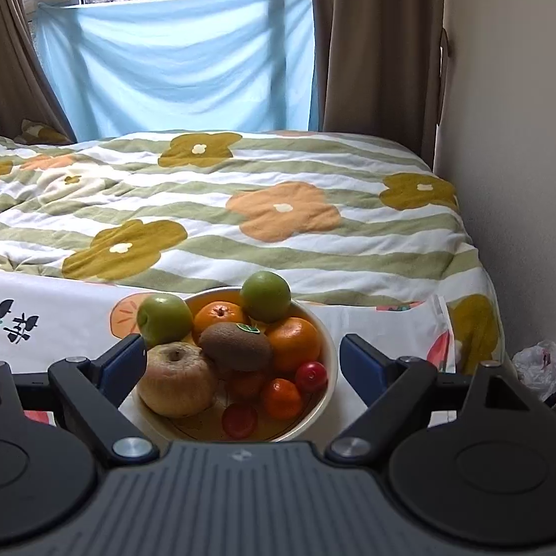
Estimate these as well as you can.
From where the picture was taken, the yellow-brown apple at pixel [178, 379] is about 28.8 cm away.
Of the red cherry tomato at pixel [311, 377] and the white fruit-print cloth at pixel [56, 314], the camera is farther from the white fruit-print cloth.
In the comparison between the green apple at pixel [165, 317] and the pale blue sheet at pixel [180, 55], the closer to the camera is the green apple.
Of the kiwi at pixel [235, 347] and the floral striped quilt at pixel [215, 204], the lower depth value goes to the kiwi.
